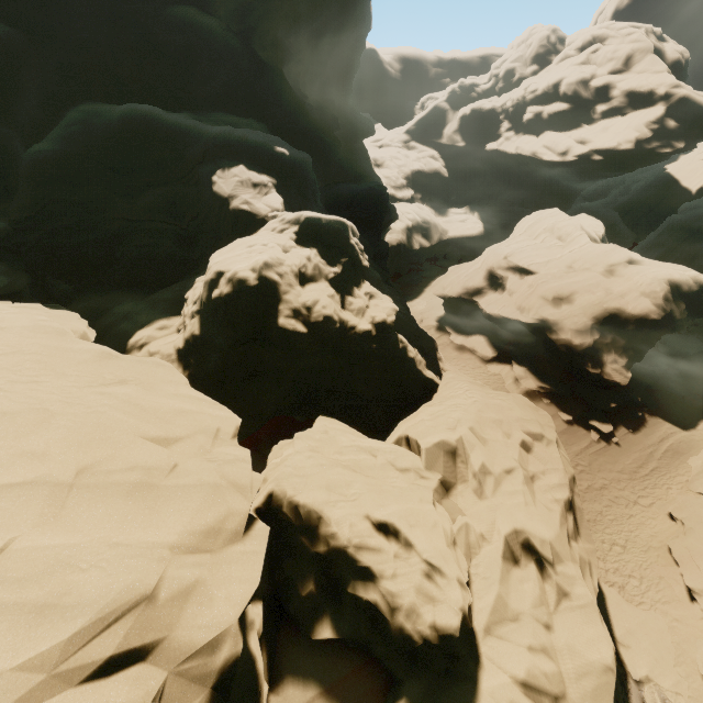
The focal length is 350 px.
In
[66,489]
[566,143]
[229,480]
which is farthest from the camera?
[566,143]

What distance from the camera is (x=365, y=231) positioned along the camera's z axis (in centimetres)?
2766

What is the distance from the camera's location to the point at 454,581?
27.7ft

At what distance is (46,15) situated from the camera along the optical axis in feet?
66.8

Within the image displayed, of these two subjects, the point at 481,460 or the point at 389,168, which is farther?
the point at 389,168

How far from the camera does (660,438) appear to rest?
1902 cm

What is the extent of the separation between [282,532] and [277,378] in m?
8.11

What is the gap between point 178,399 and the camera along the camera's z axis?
28.4 ft

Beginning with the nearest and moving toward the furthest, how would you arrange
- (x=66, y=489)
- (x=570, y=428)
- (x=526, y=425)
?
(x=66, y=489)
(x=526, y=425)
(x=570, y=428)

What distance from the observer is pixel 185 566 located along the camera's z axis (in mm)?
6082

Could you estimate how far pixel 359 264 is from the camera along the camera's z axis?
17.3m

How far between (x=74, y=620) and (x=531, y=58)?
6843 centimetres

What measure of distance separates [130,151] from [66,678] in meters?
23.9

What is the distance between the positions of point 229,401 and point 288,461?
608cm

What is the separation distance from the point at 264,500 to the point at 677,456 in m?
21.3

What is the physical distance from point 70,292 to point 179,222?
265 inches

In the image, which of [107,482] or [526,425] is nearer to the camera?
[107,482]

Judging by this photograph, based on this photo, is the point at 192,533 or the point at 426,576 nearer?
the point at 192,533

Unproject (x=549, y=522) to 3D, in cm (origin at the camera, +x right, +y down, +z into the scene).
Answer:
(650, 560, 1153)

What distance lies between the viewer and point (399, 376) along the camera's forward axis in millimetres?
17047

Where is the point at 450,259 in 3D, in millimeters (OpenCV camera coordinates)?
(12532, -11563, 44312)

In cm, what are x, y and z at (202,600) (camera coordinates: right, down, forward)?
(-251, 419, 592)

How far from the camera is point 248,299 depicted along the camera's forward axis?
12008 millimetres
